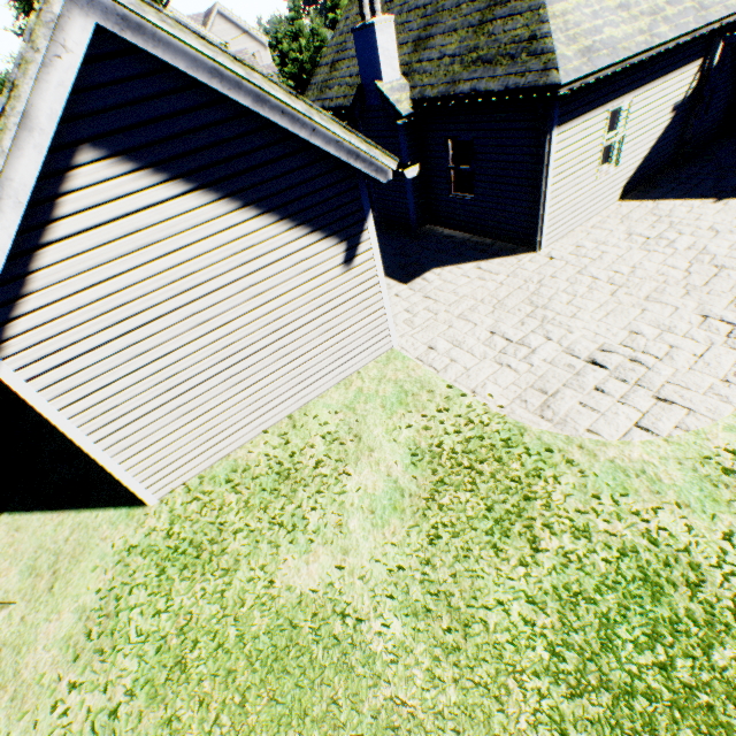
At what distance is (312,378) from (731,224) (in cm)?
1013

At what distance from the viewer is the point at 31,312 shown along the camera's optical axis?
4.01 meters

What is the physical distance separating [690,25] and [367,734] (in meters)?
14.6

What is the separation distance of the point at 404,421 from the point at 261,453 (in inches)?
97.7

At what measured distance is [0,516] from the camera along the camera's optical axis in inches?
250

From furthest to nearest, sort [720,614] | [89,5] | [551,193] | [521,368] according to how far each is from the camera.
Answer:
1. [551,193]
2. [521,368]
3. [720,614]
4. [89,5]

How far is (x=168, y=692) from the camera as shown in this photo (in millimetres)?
3994

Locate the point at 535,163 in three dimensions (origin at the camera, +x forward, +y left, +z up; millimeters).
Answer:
(8281, -3765, 4594)

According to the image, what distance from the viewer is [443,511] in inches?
190

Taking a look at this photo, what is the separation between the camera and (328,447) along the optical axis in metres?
5.98

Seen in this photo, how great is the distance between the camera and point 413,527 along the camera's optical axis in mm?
4773

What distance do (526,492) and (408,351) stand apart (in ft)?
11.6

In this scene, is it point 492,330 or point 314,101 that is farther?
point 314,101

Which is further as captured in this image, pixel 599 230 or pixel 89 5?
pixel 599 230

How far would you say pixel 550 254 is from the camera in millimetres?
9117

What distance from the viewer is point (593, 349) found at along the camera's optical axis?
645 cm

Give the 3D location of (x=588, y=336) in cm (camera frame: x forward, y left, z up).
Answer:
(671, -401, 58)

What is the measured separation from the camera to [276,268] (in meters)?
5.43

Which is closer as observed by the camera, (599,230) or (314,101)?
(599,230)

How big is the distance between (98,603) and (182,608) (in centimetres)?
130

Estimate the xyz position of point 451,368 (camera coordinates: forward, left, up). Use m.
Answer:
(6.83, -1.55, -0.01)

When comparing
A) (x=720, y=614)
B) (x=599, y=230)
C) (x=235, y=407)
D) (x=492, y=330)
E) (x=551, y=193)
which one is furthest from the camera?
(x=599, y=230)

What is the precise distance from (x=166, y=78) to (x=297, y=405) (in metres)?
4.82
